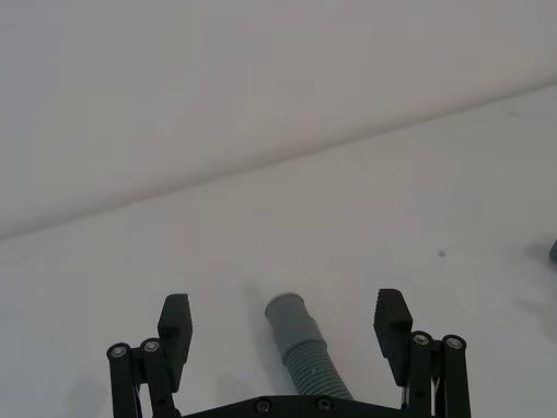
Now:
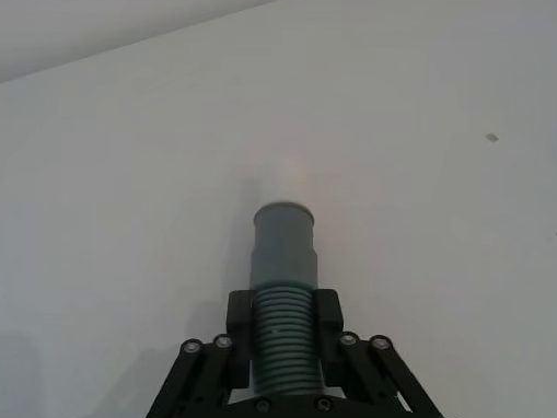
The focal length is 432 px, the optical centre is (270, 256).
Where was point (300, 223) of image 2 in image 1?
[304, 306]
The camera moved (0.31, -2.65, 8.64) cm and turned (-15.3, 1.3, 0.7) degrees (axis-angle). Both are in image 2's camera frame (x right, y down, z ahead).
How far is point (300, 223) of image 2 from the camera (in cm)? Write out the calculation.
In image 1: (304, 306)
Lens distortion: small
With the camera's turn undone = (304, 306) rotated by (15.3, -1.3, -0.7) degrees = (294, 190)
Parallax in y = 190 - 223 = -33 px
Pixels from centre = 190 - 256 = -66 px
Depth = (focal length * move down - pixels from centre * move ahead) / parallax = (432 * (-2.65) - (-66) * 8.64) / (-33) = (-1144.8 - (-570.24)) / (-33) = -574.56 / (-33) = 17.4 cm
